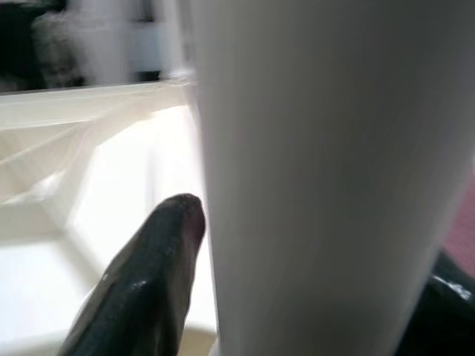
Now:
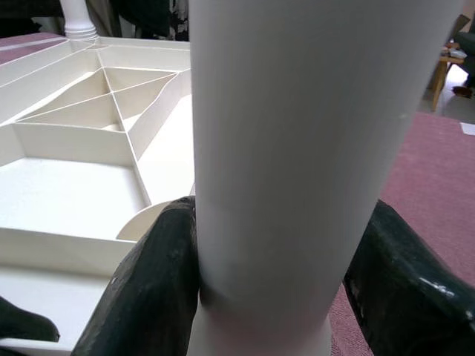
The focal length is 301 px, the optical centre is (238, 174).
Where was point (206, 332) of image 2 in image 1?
out of view
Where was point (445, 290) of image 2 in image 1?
on the gripper
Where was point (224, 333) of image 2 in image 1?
out of view
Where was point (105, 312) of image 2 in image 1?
on the gripper
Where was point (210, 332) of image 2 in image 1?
out of view
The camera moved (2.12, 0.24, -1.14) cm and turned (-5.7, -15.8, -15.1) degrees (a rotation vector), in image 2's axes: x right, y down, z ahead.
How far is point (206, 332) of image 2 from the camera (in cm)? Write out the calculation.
Match in image 1: out of view, so can't triangulate
Estimated depth ≈ 7.5 cm
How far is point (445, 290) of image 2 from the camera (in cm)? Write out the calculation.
Match in image 1: it moves with the camera, so can't triangulate
Estimated depth ≈ 5.4 cm
